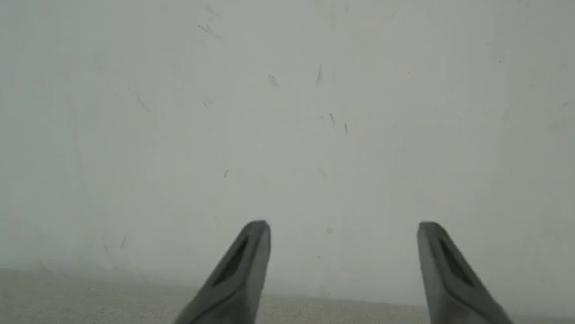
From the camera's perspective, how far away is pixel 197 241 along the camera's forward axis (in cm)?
65.0

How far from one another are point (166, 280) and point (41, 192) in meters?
0.257

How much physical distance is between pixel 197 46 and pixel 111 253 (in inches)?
15.95

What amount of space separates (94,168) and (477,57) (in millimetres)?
587

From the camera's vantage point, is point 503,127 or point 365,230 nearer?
point 503,127

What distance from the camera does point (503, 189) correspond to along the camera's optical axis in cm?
47.7

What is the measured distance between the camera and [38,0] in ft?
1.935

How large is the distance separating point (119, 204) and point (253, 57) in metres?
0.344

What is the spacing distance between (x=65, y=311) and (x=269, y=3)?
16.97 inches

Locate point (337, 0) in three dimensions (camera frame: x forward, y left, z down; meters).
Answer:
(0.469, -0.060, -0.193)

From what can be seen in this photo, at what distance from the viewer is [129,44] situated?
56.6cm

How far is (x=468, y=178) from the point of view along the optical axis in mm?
486

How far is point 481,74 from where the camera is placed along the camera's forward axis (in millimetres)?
445

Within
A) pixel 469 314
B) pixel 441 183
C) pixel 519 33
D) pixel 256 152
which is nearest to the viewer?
pixel 469 314

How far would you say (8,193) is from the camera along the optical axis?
28.99 inches

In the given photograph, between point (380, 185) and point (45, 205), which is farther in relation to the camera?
point (45, 205)

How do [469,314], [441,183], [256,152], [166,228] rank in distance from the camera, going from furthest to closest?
[166,228] → [256,152] → [441,183] → [469,314]

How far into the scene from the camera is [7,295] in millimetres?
510

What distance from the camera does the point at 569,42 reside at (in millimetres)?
408

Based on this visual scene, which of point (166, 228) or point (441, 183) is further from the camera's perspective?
point (166, 228)

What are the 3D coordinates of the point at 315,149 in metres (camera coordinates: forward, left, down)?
(0.534, -0.038, -0.016)

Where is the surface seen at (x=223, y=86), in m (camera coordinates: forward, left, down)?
(0.544, 0.084, -0.101)

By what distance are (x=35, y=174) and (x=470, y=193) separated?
27.30 inches
